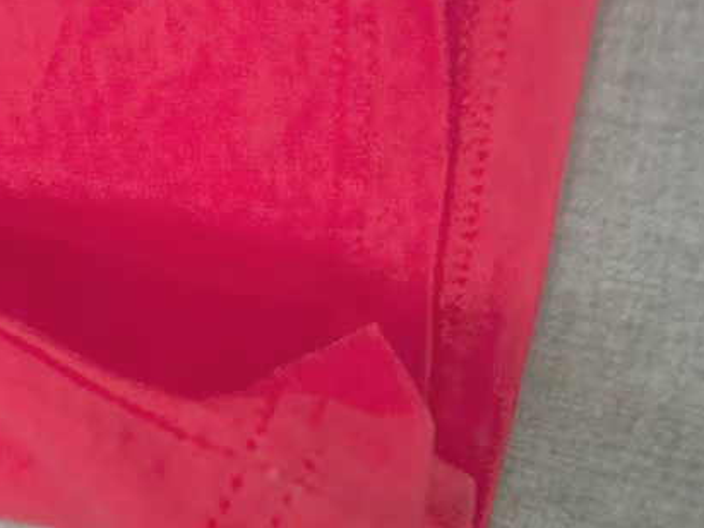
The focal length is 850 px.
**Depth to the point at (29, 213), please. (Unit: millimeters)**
137 mm

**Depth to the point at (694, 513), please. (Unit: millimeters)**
127 mm

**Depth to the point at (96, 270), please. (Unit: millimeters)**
134 mm

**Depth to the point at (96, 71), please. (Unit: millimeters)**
131 mm

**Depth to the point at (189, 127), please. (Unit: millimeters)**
129 mm

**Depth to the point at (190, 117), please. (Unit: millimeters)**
128 mm

